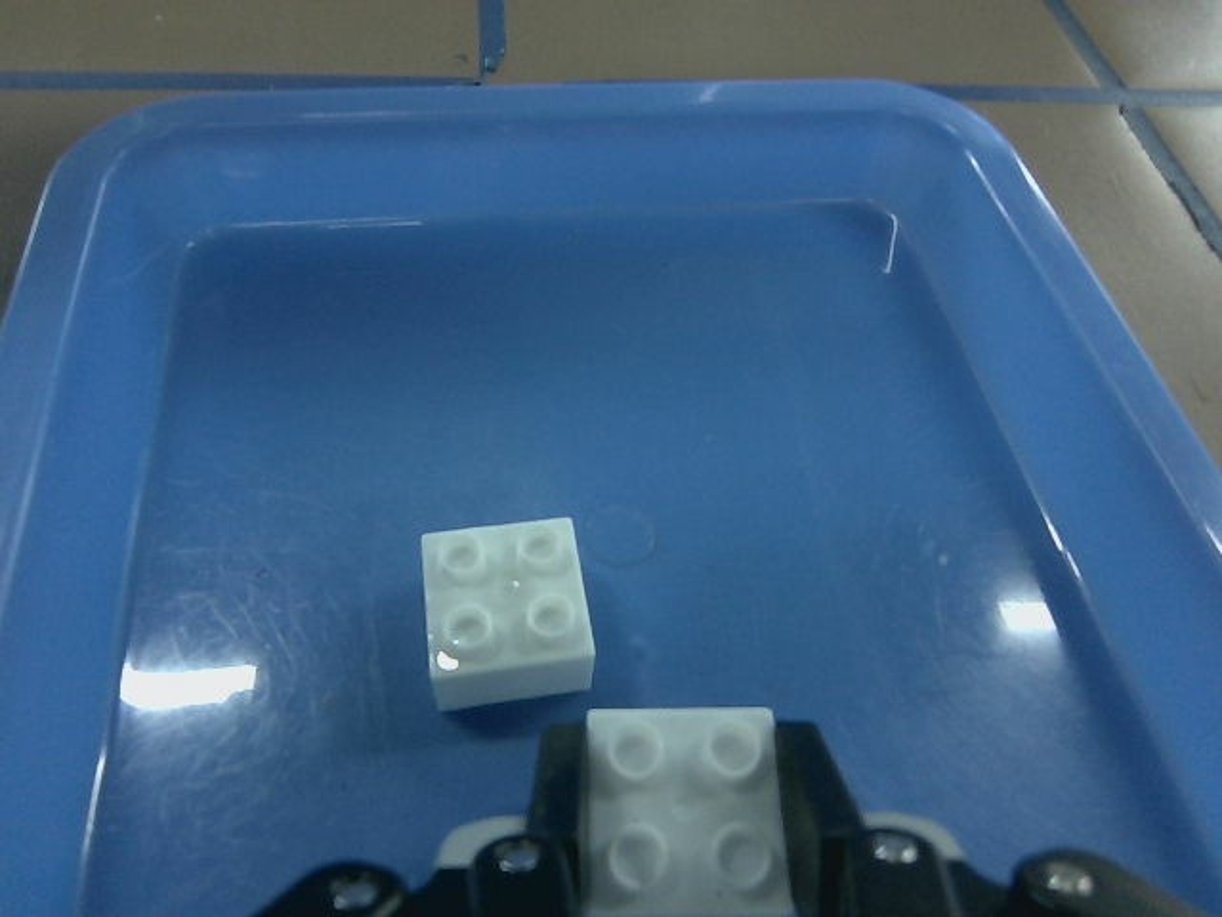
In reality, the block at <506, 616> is 3.2 cm wide.
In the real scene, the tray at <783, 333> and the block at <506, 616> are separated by 12.3 cm, point to point.
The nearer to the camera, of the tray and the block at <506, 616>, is the block.
